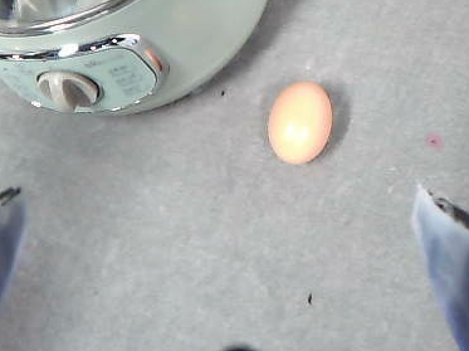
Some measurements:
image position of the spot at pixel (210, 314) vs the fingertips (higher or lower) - Lower
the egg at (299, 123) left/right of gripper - Right
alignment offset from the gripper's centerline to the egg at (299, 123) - 2 inches to the right / 3 inches down
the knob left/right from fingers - 4 inches to the left
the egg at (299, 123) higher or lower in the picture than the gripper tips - Higher
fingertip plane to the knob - 9 inches
